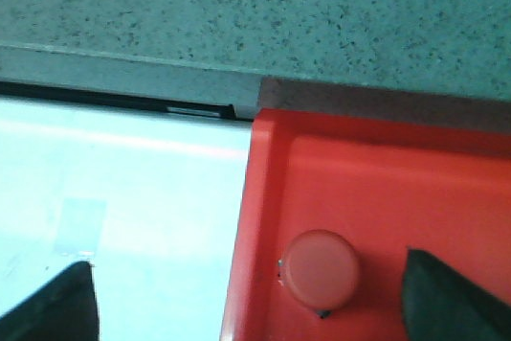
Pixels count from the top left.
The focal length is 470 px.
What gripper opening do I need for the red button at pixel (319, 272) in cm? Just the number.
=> 3.7
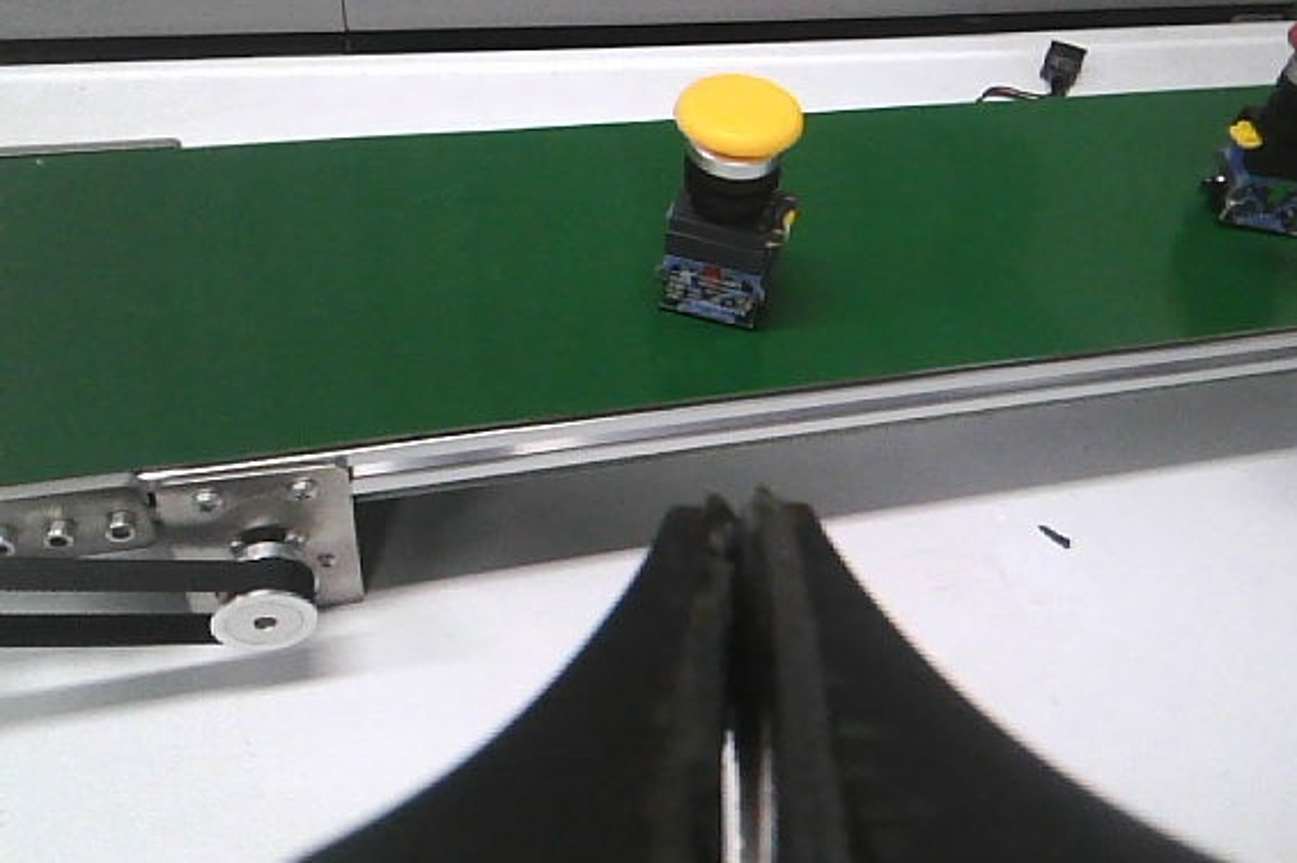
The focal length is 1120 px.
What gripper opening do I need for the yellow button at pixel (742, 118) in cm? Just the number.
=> 3.6
